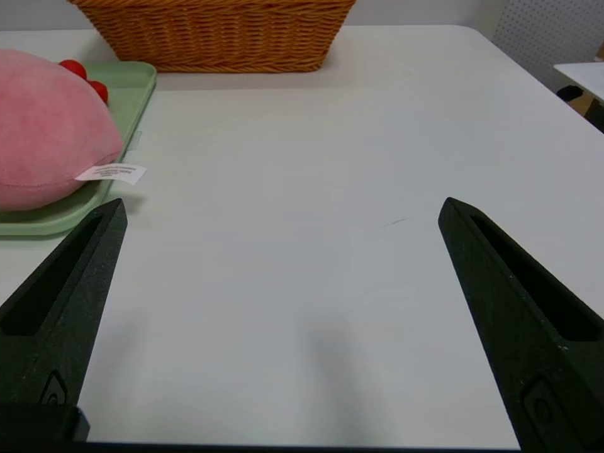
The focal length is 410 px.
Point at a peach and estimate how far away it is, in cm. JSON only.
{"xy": [19, 129], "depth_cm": 23.3}
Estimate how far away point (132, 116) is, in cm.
37.2
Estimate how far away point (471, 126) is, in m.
0.356
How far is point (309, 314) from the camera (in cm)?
20.5
